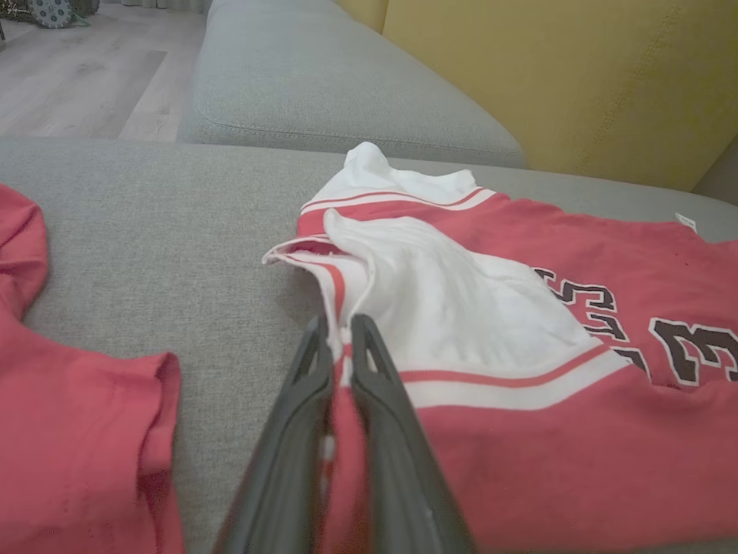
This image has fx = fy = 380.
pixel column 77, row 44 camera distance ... 170.9 centimetres
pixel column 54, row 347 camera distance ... 13.8 centimetres
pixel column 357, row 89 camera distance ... 62.5 centimetres
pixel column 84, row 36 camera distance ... 182.9 centimetres
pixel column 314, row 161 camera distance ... 34.9 centimetres
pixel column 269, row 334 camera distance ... 17.9 centimetres
